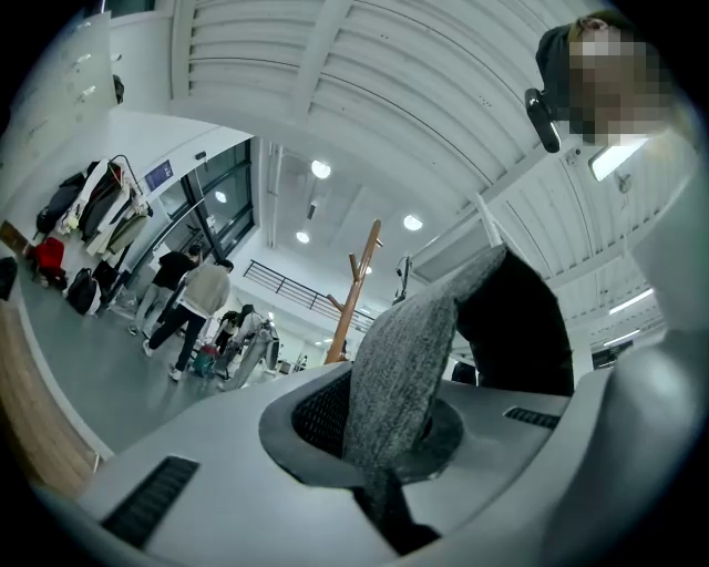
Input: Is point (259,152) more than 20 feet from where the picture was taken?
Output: No.
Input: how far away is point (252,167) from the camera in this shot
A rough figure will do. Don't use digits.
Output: Eleven feet.
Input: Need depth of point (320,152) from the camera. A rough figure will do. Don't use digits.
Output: Four feet.
